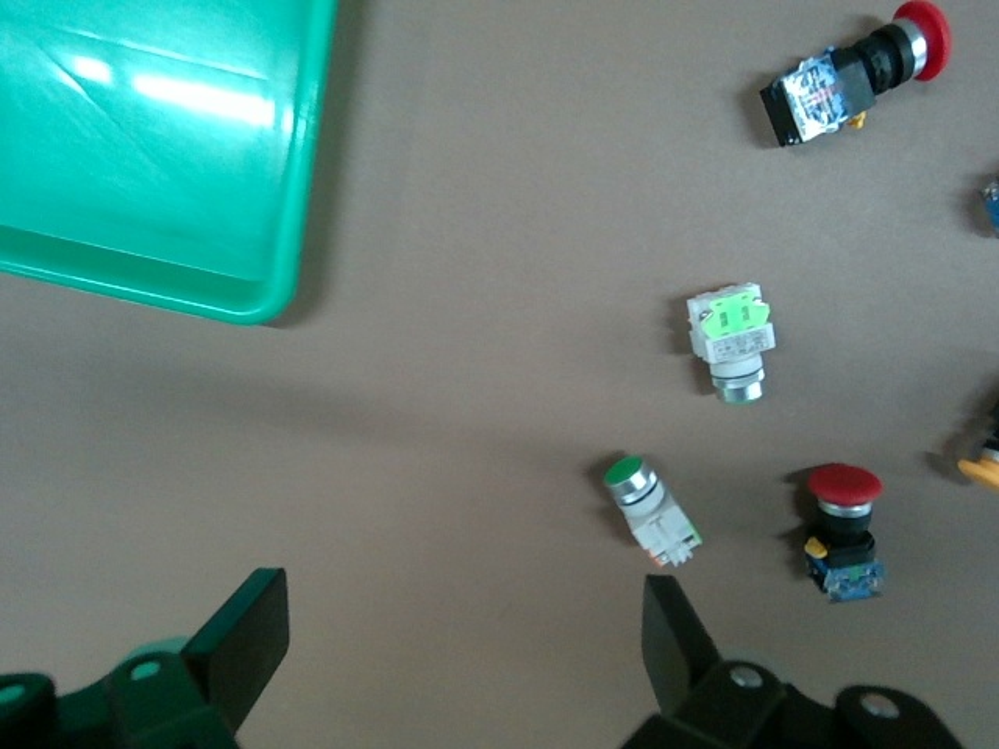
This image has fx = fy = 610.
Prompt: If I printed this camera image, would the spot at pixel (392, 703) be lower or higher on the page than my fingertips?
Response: lower

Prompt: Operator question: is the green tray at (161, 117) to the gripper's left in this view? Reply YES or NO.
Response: YES

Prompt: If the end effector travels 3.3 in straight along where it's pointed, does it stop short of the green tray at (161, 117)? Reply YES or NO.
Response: YES

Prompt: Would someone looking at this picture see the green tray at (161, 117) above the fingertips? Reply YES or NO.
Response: YES

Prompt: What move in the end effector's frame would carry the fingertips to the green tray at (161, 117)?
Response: 6.8 in left, then 7.4 in up, then 6.7 in forward

